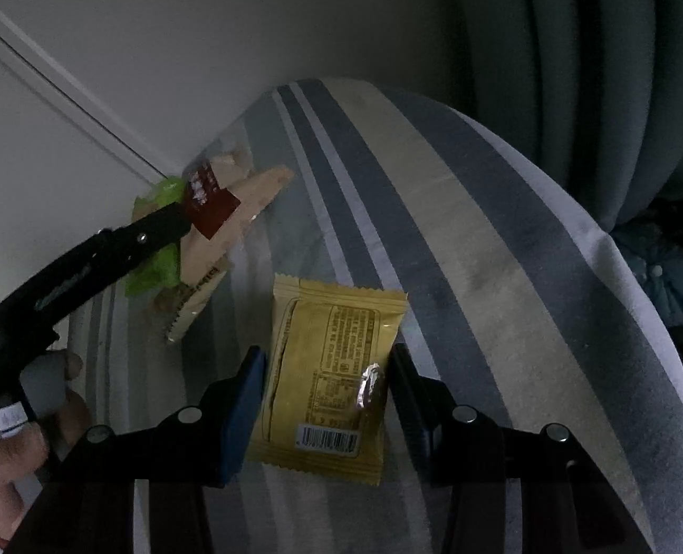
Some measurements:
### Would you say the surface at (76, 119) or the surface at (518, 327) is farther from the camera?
The surface at (76, 119)

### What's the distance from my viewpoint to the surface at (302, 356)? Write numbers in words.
Five inches

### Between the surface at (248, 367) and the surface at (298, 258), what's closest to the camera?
The surface at (248, 367)

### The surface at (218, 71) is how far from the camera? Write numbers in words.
Ten inches

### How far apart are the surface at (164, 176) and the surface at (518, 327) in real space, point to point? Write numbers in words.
Fourteen inches

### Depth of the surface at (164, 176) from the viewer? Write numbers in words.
Twelve inches

